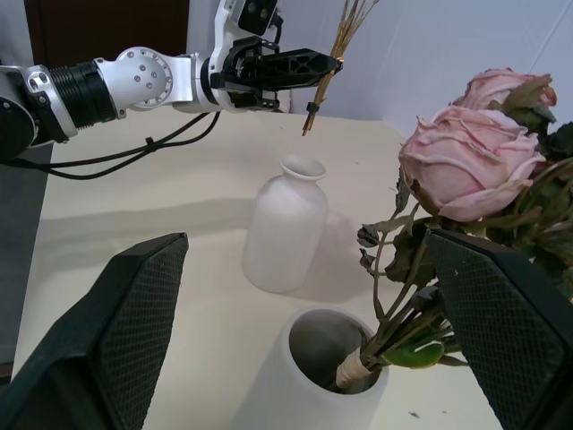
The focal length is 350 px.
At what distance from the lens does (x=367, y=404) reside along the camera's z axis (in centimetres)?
15.7

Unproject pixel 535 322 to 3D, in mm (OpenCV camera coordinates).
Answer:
(45, 19, 61)

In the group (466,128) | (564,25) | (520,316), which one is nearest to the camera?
(520,316)

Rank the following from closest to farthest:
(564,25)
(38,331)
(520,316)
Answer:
(520,316)
(38,331)
(564,25)

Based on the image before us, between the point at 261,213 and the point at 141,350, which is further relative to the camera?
the point at 261,213

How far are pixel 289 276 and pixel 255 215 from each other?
7.4 centimetres

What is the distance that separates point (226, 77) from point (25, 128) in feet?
0.557

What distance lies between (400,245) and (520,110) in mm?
71

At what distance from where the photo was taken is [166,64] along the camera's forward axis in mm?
344

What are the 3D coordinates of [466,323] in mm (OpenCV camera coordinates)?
(44, 26, 83)

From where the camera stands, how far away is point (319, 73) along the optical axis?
295 mm

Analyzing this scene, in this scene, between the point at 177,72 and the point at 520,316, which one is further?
the point at 177,72

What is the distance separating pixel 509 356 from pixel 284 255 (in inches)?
11.41

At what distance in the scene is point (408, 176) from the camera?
0.135 m

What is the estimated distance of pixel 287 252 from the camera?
0.352 m

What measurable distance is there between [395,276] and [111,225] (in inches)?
13.96

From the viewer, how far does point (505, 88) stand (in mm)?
139

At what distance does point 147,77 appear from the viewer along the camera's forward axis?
33.4 cm

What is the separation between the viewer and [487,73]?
5.61 inches

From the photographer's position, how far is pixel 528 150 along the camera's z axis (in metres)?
0.123

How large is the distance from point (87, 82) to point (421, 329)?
12.82 inches

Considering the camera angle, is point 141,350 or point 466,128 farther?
point 466,128

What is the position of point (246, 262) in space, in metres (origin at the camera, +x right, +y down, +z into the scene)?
(-0.037, 0.051, 0.389)
